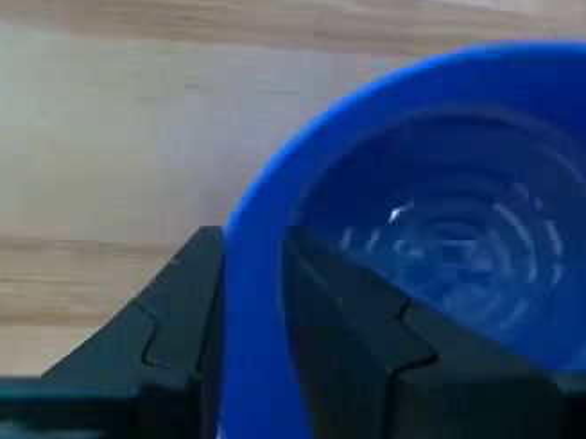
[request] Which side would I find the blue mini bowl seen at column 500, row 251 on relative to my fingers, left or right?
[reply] right
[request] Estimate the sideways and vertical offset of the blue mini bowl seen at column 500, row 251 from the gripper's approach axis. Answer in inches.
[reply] right by 2.6 inches / down by 0.8 inches
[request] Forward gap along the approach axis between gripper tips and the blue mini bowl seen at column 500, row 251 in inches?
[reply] 1.5 inches
